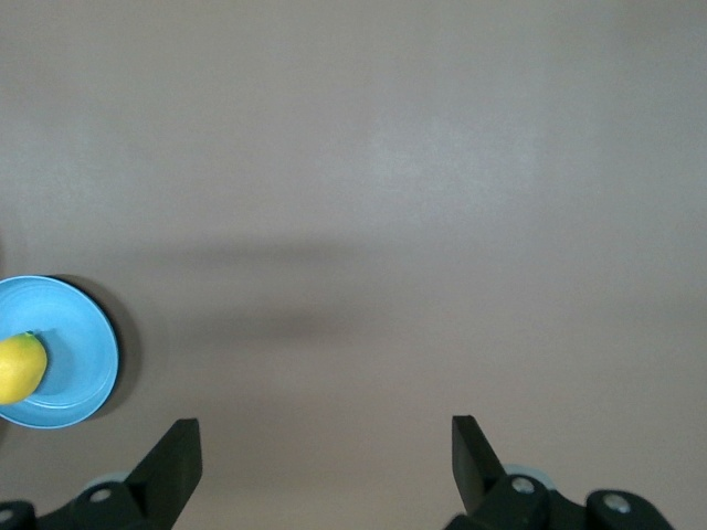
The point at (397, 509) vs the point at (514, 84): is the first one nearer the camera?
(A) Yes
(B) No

B

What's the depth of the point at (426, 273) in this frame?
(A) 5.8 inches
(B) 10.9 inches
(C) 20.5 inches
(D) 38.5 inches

C

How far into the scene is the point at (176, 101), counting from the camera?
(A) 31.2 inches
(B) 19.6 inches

B

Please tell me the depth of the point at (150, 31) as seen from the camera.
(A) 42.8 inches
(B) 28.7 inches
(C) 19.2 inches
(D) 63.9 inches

C

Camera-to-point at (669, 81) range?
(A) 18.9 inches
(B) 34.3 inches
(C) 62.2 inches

A

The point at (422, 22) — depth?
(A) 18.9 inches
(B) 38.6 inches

A

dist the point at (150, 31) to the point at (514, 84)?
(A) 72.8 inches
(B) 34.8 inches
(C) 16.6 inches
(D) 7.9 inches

C

